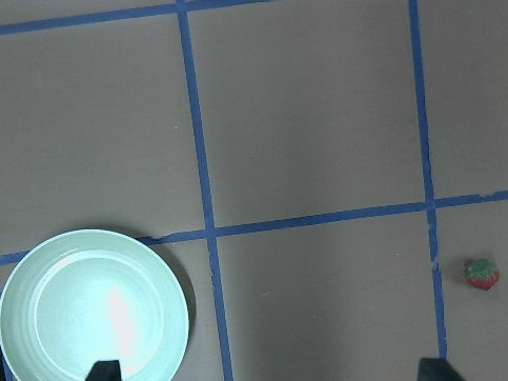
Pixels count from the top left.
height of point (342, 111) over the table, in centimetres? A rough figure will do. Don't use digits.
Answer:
Zero centimetres.
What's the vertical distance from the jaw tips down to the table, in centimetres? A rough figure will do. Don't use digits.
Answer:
Thirty-seven centimetres.
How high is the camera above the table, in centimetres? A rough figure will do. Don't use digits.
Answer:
Fifty-two centimetres.
